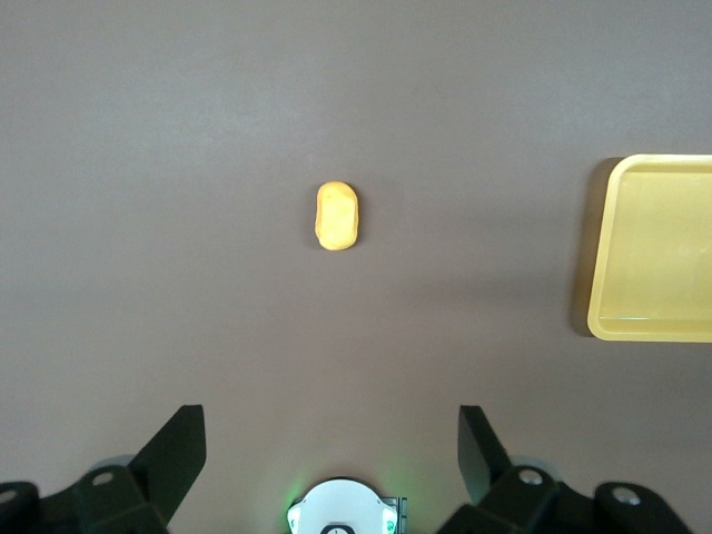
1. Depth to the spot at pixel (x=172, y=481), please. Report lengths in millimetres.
126 millimetres
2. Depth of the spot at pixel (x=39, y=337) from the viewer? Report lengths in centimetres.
65.6 centimetres
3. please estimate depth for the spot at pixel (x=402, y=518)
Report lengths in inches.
28.0 inches
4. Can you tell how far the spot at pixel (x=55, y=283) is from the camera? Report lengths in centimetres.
63.4 centimetres
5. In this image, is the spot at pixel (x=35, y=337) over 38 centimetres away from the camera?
Yes
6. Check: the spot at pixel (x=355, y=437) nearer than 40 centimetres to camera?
No
